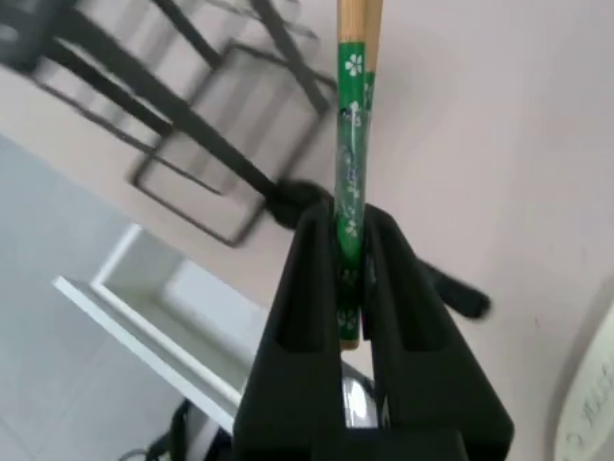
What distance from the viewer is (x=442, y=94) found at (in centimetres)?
29.6

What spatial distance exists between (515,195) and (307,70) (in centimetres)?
15.2

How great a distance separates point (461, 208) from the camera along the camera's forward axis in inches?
10.58

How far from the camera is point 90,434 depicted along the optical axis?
46.47 inches

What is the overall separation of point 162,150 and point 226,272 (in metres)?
0.114

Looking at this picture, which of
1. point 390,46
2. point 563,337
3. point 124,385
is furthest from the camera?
point 124,385

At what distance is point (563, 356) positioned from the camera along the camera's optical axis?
0.757ft

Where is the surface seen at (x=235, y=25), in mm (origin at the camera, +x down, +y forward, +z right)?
(-167, 361, -58)

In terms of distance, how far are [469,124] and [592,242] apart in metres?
0.102

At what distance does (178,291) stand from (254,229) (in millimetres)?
547

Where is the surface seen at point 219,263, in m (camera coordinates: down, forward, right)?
(0.022, 0.300, -0.059)

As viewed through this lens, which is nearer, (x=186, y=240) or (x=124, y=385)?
(x=186, y=240)

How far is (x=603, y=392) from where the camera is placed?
214mm

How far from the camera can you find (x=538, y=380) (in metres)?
0.231

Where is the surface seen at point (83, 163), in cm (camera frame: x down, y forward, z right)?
(-5.3, 36.0, -18.0)

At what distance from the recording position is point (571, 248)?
0.246 metres

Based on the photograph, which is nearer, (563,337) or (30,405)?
(563,337)

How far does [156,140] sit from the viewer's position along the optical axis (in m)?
0.344

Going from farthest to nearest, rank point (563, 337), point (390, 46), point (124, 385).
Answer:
1. point (124, 385)
2. point (390, 46)
3. point (563, 337)

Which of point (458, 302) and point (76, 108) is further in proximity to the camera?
point (76, 108)

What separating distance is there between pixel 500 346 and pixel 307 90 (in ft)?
0.659

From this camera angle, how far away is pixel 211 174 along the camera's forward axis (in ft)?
1.055

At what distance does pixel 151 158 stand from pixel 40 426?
4.068 feet
